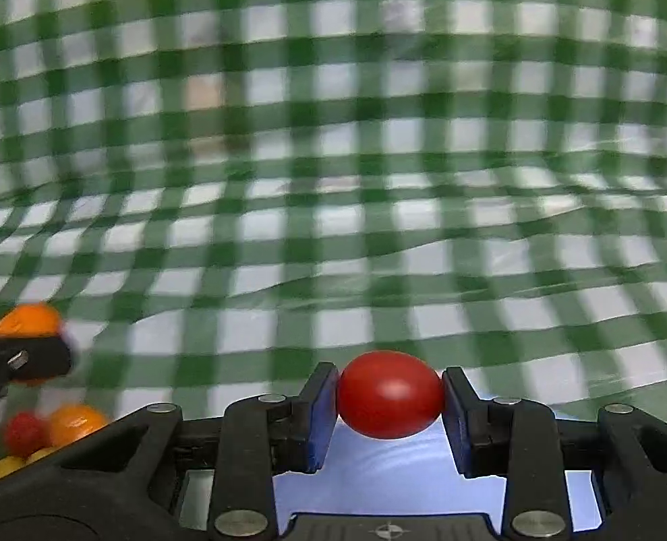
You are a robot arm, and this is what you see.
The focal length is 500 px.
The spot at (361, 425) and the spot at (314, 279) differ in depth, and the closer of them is the spot at (361, 425).
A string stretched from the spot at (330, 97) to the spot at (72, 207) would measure 27 cm.
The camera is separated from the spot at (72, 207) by 45 cm.
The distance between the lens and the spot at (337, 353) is 30 cm.
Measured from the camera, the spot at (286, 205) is 41 cm away.
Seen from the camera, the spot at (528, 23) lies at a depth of 39 cm.
